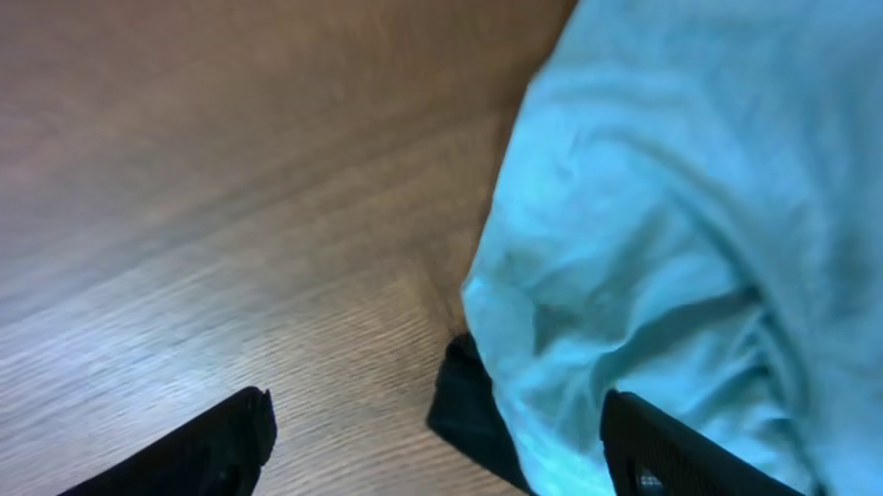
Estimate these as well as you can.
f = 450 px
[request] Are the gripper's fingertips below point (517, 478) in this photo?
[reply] No.
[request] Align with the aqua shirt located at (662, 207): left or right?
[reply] Right.
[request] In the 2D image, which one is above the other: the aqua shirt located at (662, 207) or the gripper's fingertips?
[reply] The aqua shirt located at (662, 207).
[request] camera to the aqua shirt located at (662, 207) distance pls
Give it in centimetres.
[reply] 18.1 centimeters.
